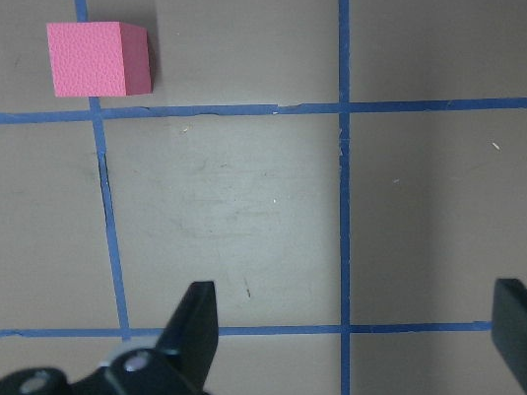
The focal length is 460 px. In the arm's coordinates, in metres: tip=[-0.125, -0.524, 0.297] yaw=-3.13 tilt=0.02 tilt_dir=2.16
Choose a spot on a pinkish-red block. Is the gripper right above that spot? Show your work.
Pinkish-red block: at (99, 58)
Going straight down, the gripper lands at: (337, 148)
Offset right in the image ≈ -0.192 m
Offset up in the image ≈ 0.088 m
Image right, in the arm's axes = (cos(yaw), sin(yaw)) = (cos(-3.13), sin(-3.13)) = (-1.000, -0.012)
Image up, in the arm's axes = (-sin(yaw), cos(yaw)) = (0.012, -1.000)
Move = offset right * image right + offset up * image up = -0.192 * (-1.000, -0.012) + 0.088 * (0.012, -1.000) = (0.193, -0.086) m
New position = tip + move = (-0.125, -0.524) + (0.193, -0.086) = (0.068, -0.610) m
Length of the move = sqrt(0.193^2 + (-0.086)^2) = 0.211 m
Lined up (within 0.02 m)? 0.211 >= 0.02, so no
